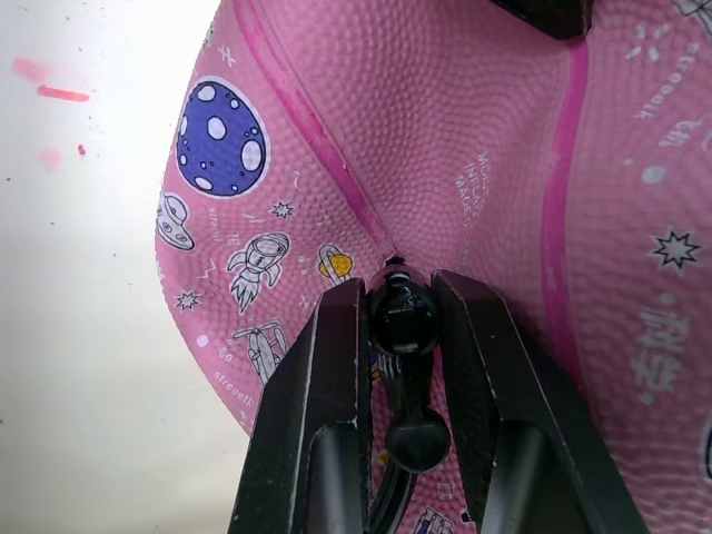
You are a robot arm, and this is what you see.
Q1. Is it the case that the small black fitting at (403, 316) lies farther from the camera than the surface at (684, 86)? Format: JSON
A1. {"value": true}

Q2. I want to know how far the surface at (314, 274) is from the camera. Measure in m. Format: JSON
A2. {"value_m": 0.109}

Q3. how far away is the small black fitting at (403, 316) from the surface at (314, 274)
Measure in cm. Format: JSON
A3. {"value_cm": 2.7}

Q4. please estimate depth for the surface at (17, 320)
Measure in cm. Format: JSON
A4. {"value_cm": 14.6}

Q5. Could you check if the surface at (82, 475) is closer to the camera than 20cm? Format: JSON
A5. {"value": true}

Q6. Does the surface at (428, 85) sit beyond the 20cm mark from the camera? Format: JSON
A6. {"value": false}

